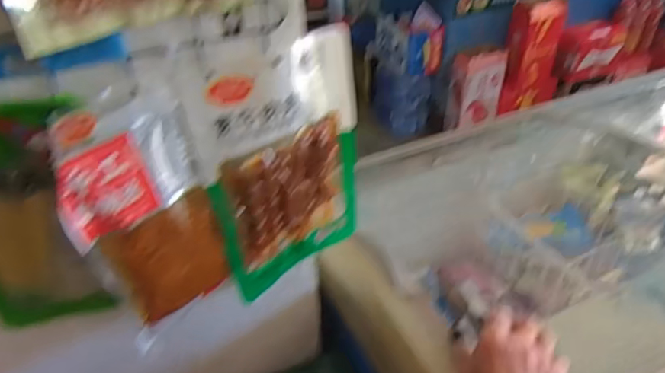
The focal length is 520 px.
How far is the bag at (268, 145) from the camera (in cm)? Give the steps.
Edges: (242, 29), (263, 292)
True size ≈ 26.5 cm
Size in the image = sqrt((263 - 242)^2 + (292 - 29)^2) = 264 px
Distance = focal length * true size / size in the image = 520 * 26.5 / 264 = 52.2 cm
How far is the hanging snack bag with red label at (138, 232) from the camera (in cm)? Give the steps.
Edges: (60, 115), (146, 351)
True size ≈ 21.8 cm
Size in the image = sqrt((146 - 60)^2 + (351 - 115)^2) = 251 px
Distance = focal length * true size / size in the image = 520 * 21.8 / 251 = 45.2 cm
